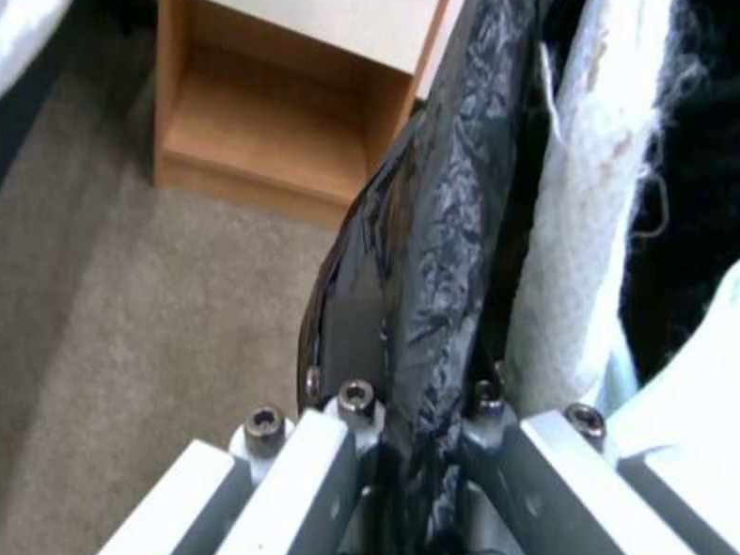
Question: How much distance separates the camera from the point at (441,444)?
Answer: 0.089 meters.

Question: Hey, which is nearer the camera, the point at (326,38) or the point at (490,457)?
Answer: The point at (490,457).

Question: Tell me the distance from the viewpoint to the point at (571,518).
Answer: 0.073 meters.

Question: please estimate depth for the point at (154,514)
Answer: 0.069 meters.

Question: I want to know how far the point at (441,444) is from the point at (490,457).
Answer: 0.011 meters.

